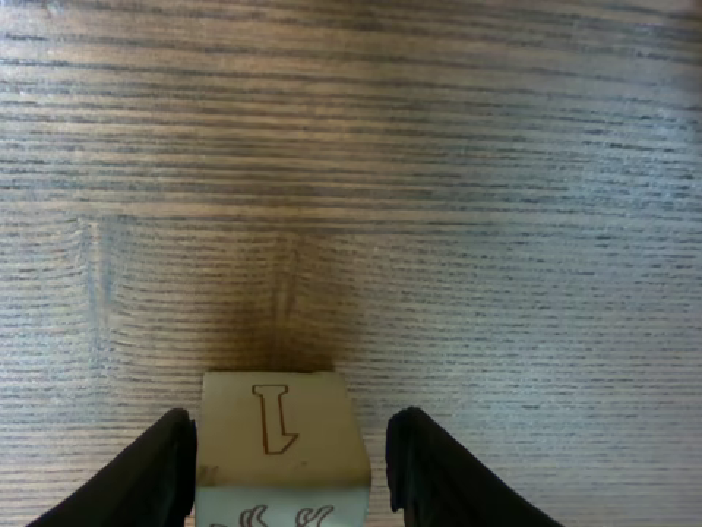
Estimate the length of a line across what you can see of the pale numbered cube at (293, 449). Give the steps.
True size ≈ 3.0 cm
Edge pixels: (199, 449), (364, 449)
Size in the image = 364 − 199 = 165 px
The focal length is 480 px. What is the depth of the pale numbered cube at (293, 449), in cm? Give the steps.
Distance = focal length × true size ÷ size in the image = 480 × 3.0 ÷ 165 = 8.7 cm
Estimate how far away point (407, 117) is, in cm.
8.9
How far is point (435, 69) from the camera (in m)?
0.086
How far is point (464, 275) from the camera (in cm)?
10.4
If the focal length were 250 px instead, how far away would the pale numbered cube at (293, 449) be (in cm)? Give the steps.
Distance = focal length × true size ÷ size in the image = 250 × 3.0 ÷ 165 = 4.5 cm
